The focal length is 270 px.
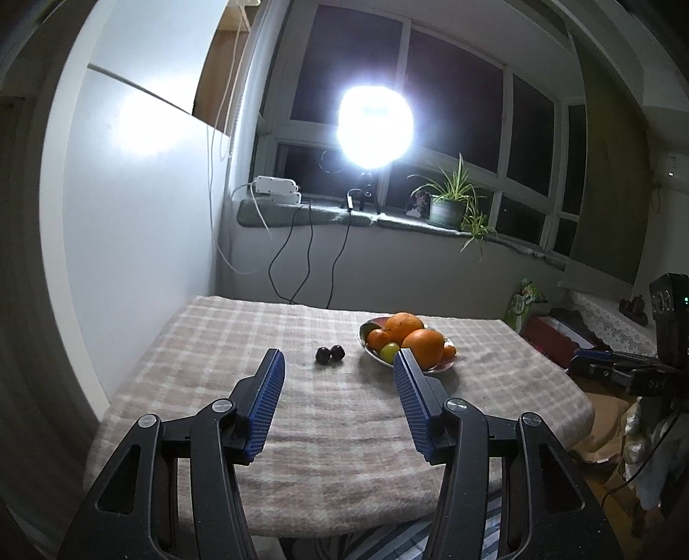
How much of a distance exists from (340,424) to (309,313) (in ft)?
0.971

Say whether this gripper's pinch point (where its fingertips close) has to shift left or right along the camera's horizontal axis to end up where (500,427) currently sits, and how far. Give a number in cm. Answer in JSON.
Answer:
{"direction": "right", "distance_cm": 5.2}

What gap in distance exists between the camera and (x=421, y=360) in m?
0.370

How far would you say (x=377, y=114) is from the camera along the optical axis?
79.7 cm

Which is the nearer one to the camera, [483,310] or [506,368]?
[506,368]

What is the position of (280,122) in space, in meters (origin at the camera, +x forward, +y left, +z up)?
(1.289, 0.342, 0.947)

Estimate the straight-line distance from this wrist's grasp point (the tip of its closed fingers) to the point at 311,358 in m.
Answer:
0.300

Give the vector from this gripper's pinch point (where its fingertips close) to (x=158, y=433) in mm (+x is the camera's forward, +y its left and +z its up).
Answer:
(-72, 56, -11)

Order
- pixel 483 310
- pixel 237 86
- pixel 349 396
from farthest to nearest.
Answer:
pixel 483 310 > pixel 237 86 > pixel 349 396

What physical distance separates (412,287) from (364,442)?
714 mm

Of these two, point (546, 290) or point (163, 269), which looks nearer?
point (163, 269)

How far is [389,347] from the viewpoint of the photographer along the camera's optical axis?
0.391 meters

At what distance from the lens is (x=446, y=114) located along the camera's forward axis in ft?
4.593

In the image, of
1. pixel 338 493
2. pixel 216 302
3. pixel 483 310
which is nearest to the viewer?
pixel 338 493

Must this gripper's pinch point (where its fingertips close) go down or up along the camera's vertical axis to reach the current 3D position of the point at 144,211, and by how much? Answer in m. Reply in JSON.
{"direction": "up", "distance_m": 0.151}

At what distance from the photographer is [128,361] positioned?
0.963ft

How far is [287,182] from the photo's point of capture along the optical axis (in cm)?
76.2

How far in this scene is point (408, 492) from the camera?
20.1 cm

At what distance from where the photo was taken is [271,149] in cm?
135.4

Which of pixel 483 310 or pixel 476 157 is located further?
pixel 476 157

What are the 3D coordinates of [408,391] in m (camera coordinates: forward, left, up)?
(0.095, -0.027, -0.041)

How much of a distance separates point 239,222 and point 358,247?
0.384 metres

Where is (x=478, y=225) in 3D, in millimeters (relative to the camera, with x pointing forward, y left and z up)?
(754, -445, 195)

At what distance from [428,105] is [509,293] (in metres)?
1.282

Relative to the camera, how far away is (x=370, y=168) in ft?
2.972

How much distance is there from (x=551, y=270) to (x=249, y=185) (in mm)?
1374

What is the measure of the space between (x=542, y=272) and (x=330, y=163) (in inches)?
52.46
